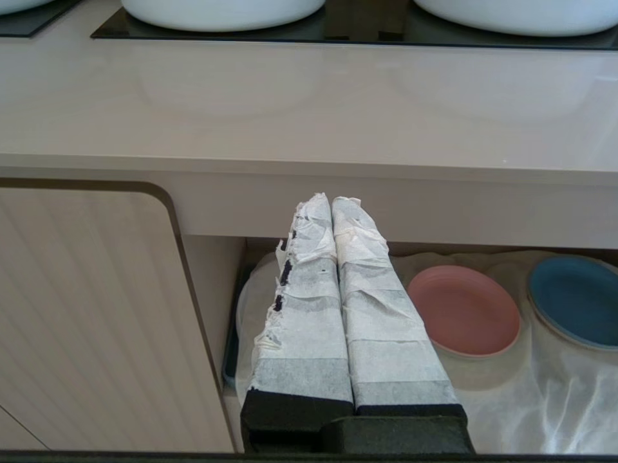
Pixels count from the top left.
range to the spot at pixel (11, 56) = 507 millimetres.
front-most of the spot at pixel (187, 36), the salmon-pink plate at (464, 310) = The spot at pixel (187, 36).
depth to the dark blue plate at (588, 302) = 759 millimetres.
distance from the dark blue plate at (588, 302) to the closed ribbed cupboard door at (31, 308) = 881 millimetres.
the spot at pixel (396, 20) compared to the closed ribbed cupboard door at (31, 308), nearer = The closed ribbed cupboard door at (31, 308).
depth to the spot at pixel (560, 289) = 773 millimetres.
